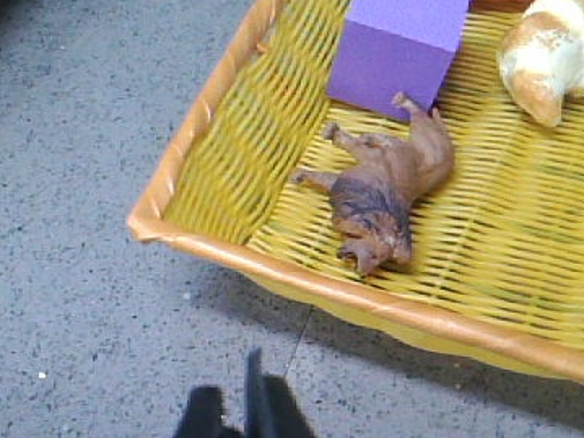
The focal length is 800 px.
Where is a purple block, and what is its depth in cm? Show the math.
Location: (405, 15)
Opposite edges: (346, 23), (454, 53)
Span in the image = √((454 − 346)² + (53 − 23)²) = 112 px
True span ≈ 5.7 cm
Distance = focal length × true span / span in the image = 800 × 5.7 / 112 = 40.7 cm
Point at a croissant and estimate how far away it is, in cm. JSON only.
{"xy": [583, 41], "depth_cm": 43.4}
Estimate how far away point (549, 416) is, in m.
0.357
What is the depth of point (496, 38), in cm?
49.5
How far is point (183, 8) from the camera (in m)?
0.544
